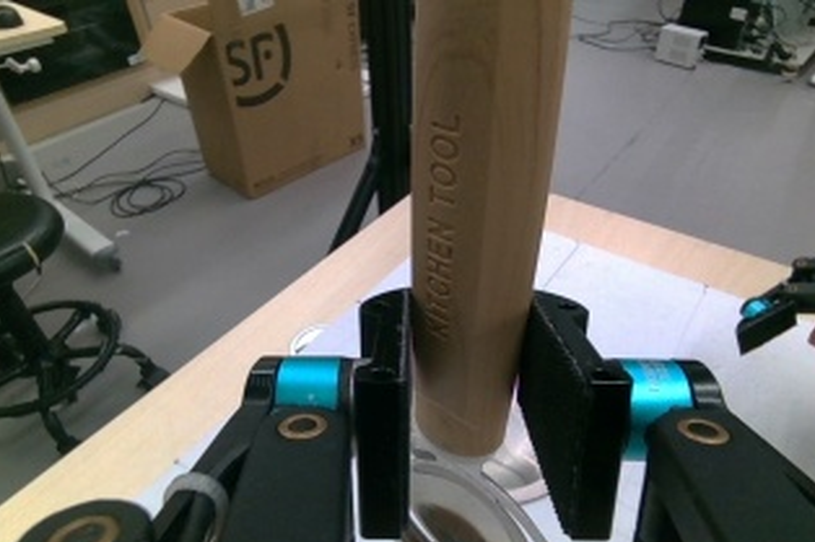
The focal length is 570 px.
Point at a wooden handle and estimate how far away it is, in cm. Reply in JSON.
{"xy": [486, 42], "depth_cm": 7.3}
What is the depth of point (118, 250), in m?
1.555
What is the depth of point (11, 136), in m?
1.543
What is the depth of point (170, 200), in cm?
183.9
